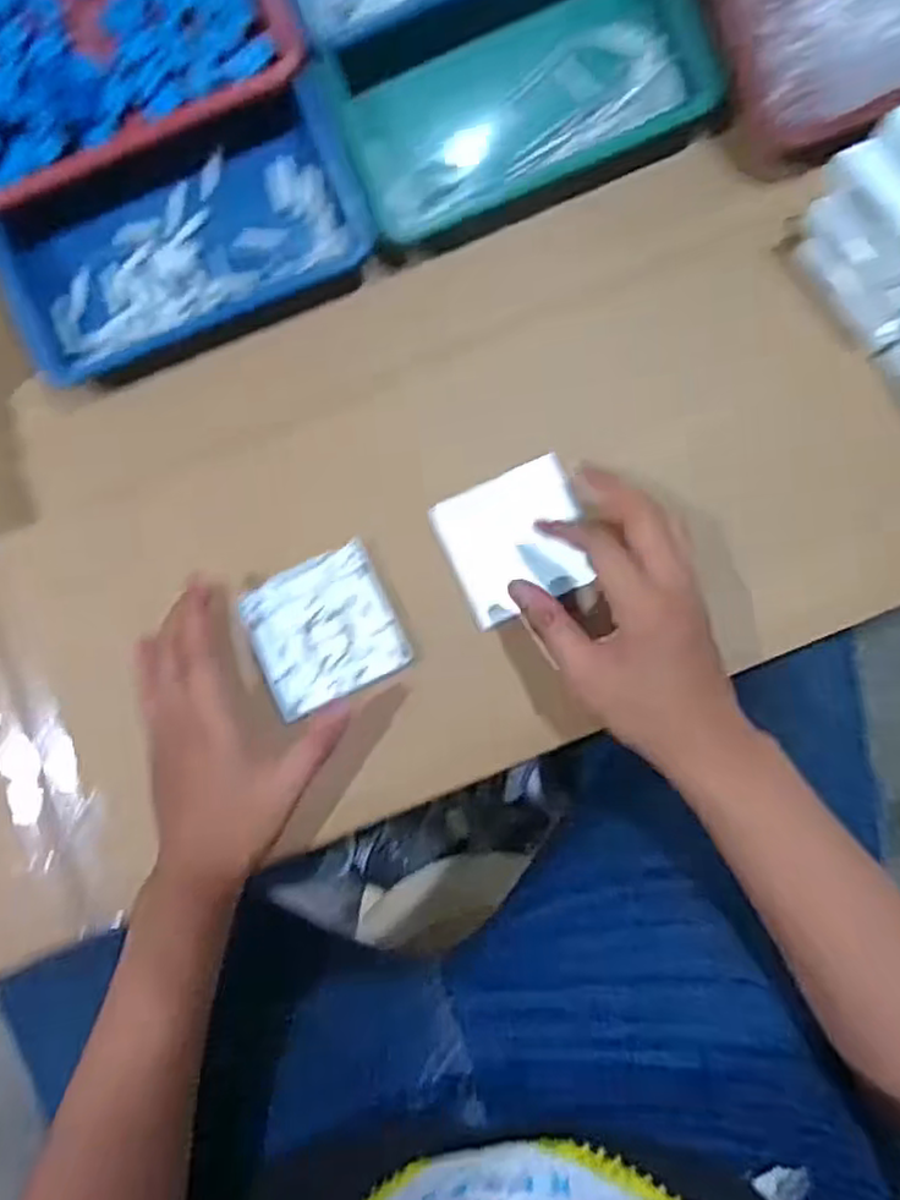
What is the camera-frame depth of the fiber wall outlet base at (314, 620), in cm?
51.7
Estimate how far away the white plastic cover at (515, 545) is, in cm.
51.6
